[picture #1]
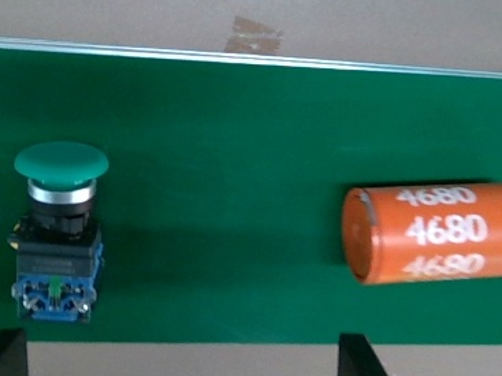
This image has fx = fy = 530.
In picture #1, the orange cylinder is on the right.
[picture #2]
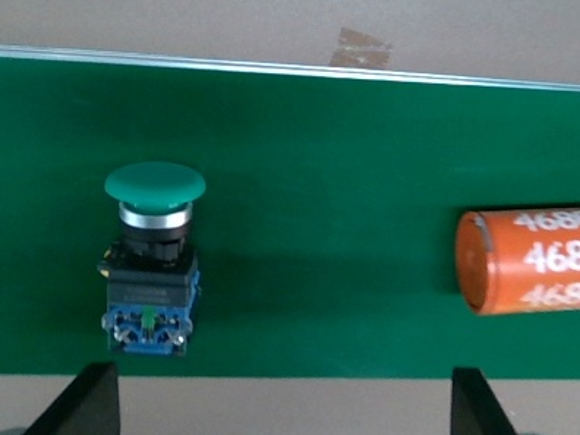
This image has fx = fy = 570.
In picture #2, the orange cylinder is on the right.
